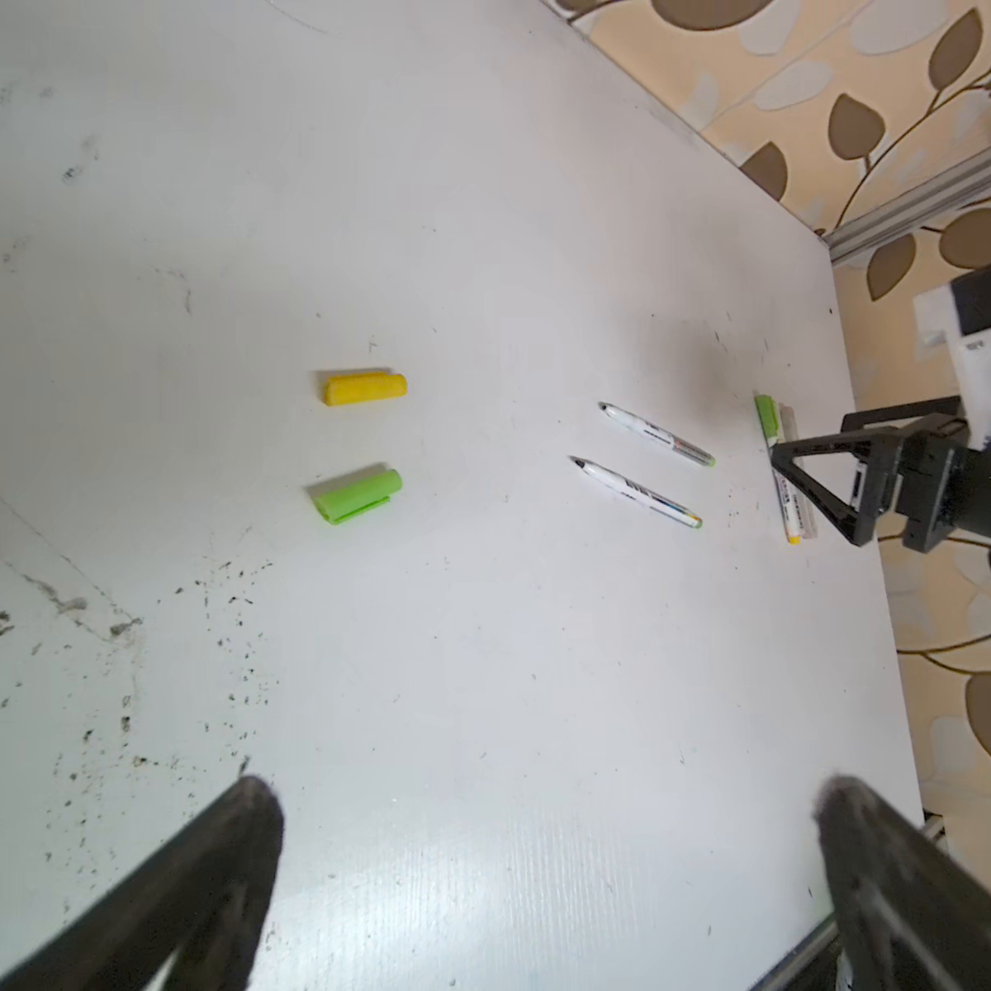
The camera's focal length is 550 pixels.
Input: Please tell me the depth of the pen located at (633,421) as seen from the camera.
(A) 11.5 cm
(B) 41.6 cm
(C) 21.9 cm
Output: (B)
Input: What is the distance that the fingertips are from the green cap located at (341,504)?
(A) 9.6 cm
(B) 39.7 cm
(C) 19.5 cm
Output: (C)
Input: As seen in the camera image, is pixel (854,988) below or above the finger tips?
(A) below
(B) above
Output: (A)
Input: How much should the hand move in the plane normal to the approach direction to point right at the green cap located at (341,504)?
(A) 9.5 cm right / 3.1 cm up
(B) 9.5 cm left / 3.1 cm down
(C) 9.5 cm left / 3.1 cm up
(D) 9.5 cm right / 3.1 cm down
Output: (B)
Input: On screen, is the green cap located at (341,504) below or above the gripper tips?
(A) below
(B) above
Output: (B)
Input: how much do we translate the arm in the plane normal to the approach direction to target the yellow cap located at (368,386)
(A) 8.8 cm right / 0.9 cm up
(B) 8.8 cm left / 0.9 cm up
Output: (B)
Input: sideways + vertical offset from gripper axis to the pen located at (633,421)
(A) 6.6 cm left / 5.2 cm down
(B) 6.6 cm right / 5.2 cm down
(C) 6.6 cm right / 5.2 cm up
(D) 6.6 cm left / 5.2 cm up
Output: (B)
